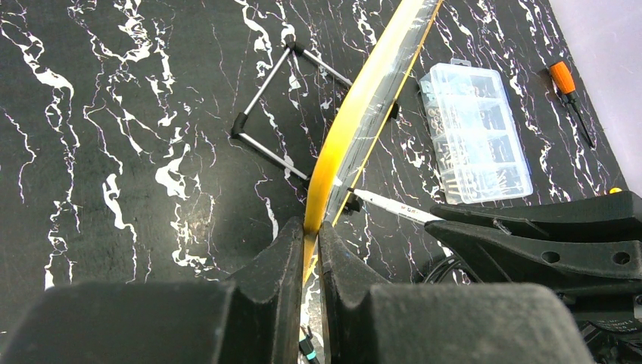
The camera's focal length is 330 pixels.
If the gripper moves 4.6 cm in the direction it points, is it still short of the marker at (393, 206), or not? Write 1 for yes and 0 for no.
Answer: 1
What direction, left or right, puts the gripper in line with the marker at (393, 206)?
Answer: right
